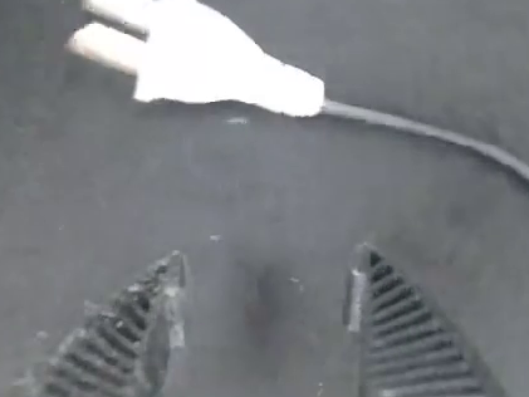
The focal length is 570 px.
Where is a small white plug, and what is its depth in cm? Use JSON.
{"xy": [196, 57], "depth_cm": 13.0}
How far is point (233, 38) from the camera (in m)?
0.131
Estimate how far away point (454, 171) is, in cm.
15.1
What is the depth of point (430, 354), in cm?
9.6
